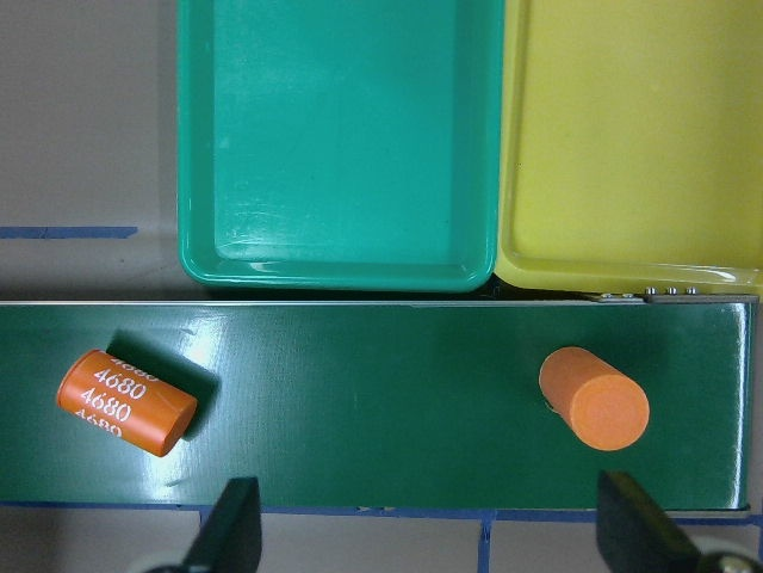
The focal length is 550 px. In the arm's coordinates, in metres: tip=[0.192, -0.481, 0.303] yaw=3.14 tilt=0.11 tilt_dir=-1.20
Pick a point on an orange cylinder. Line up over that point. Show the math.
Orange cylinder: pixel (104, 390)
Where the gripper would land: (415, 363)
Gap right in the picture ≈ -0.215 m
Gap up in the picture ≈ -0.011 m
Picture right, in the arm's axes = (cos(yaw), sin(yaw)) = (cos(3.14), sin(3.14)) = (-1.000, 0.002)
Picture up, in the arm's axes = (-sin(yaw), cos(yaw)) = (-0.002, -1.000)
Move = gap right × picture right + gap up × picture up = -0.215 × (-1.000, 0.002) + (-0.011) × (-0.002, -1.000) = (0.215, 0.011) m
Target = tip + move = (0.192, -0.481) + (0.215, 0.011) = (0.407, -0.470) m
Distance to move = √(0.215² + 0.011²) = 0.215 m
Lined up already (within 0.02 m)? 0.215 ≥ 0.02, so no
